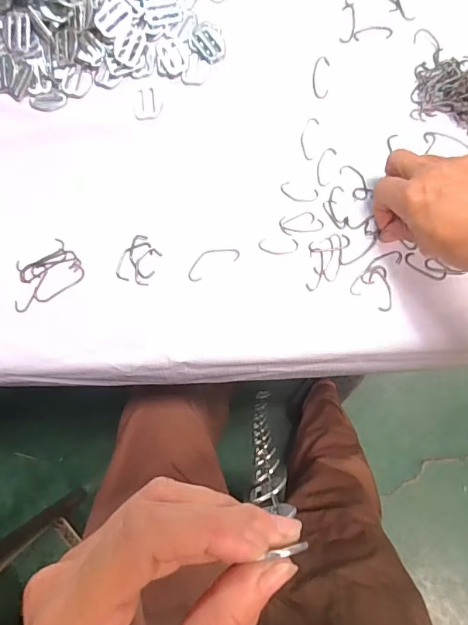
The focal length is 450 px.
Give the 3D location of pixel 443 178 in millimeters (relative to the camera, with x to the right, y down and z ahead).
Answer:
(135, -86, 292)

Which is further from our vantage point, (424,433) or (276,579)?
(424,433)

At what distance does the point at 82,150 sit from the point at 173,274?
0.455 feet

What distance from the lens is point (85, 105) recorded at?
1.314 feet

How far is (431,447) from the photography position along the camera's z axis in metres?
1.090

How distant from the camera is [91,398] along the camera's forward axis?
109.9cm

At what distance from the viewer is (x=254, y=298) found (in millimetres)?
366

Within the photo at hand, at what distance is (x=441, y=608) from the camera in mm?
1044

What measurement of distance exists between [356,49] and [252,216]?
0.173 metres

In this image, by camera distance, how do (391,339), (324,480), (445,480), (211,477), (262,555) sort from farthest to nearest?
(445,480) > (324,480) > (211,477) > (391,339) > (262,555)

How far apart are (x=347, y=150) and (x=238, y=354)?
0.193m

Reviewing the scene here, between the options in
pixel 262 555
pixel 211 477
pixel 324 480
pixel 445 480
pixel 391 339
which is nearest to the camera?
pixel 262 555

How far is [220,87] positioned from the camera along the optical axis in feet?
1.295

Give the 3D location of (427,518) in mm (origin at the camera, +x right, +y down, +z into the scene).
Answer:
(453, 482, 1058)

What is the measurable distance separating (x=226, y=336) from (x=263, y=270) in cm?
6.2

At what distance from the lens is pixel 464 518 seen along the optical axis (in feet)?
3.473

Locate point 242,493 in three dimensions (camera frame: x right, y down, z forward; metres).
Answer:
(0.021, 0.421, 1.051)

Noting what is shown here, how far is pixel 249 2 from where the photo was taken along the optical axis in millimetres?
404

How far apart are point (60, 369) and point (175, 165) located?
195mm

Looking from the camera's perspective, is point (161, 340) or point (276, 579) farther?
point (161, 340)

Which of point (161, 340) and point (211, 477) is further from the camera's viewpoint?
point (211, 477)

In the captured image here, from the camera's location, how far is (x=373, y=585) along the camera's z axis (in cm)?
46.7

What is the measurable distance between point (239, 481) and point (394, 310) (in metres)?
0.775
